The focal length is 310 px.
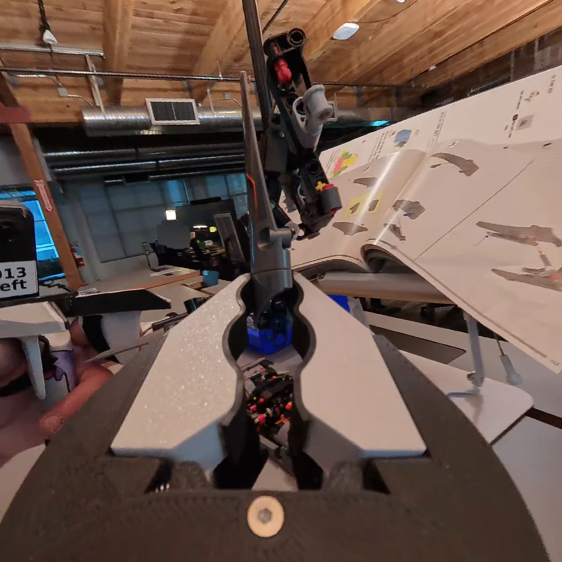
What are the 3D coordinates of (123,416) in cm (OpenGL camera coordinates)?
(-3.6, -3.1, -6.5)

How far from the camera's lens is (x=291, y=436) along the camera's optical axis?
30.3 centimetres

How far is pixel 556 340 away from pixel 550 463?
0.143m

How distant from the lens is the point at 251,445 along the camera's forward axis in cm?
33.7

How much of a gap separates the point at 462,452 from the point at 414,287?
0.295 metres

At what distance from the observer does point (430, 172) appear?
1.174 ft

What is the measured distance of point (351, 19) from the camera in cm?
383.1

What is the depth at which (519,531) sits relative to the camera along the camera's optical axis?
0.050 metres

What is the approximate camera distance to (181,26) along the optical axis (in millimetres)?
3873

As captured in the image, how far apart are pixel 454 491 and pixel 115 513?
0.060 metres

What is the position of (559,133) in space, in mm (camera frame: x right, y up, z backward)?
(284, 148, -340)

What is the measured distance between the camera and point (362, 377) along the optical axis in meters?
0.079

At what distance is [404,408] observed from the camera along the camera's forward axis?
7.1cm

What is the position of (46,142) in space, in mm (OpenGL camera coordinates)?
(-3642, 2099, -4782)

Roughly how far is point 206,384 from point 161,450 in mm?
19

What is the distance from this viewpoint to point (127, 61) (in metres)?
4.182

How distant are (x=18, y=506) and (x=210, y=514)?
35 mm
